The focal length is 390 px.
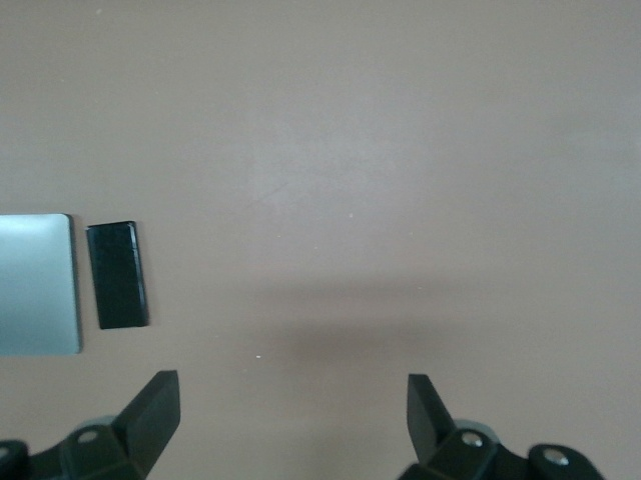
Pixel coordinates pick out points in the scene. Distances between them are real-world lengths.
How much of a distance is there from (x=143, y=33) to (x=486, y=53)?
485 millimetres

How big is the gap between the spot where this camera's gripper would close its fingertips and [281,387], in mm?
450

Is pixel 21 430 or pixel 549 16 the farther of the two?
pixel 21 430

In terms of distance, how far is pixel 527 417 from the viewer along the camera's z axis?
57.4cm

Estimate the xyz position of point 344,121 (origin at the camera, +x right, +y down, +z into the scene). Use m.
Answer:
(0.030, -0.171, 0.550)

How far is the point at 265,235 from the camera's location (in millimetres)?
564

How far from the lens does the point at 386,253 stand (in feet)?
1.84

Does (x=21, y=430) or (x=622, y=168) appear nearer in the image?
(x=622, y=168)

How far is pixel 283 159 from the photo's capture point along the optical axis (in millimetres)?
556

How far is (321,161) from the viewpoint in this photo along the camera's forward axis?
555mm

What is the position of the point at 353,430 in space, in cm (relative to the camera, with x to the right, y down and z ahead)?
(4.5, 28.6, 58.3)

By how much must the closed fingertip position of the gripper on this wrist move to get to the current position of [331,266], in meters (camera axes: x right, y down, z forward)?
(0.022, -0.023, 0.401)

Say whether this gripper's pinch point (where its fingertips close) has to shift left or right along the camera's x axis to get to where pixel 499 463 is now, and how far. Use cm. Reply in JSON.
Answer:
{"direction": "right", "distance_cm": 5.7}

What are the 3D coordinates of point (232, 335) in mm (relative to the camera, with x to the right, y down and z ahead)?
(-134, 140, 577)

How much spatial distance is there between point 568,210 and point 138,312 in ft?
2.11

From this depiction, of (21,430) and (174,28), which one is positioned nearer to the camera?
(174,28)

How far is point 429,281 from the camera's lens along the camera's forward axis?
1.846ft

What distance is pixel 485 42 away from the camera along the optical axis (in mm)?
536

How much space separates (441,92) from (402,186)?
142 mm

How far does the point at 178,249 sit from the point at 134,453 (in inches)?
18.96

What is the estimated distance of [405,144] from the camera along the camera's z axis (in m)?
0.55

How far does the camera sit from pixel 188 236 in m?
0.57

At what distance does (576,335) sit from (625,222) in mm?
177

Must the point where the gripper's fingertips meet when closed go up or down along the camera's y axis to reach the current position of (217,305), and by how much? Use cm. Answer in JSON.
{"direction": "down", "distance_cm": 3.5}

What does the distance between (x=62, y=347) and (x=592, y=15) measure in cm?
89.8
